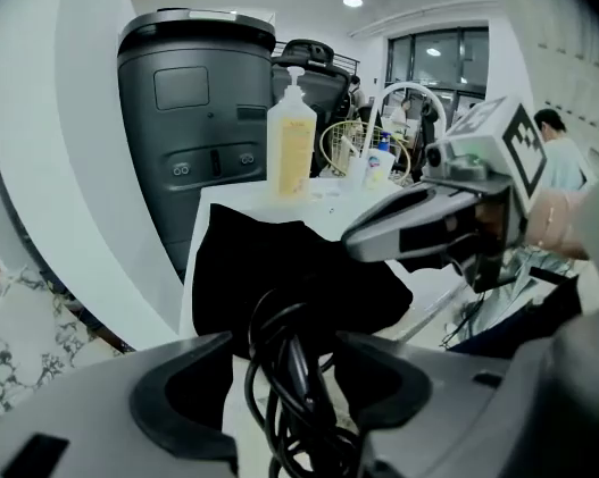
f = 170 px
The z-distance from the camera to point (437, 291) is 22.1 cm.
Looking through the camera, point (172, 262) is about 57.7 cm away.
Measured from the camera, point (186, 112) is 38.6 cm away.
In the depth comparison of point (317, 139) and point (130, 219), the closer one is point (130, 219).
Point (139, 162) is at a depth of 37.7 cm.
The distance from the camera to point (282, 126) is 31.8 cm.
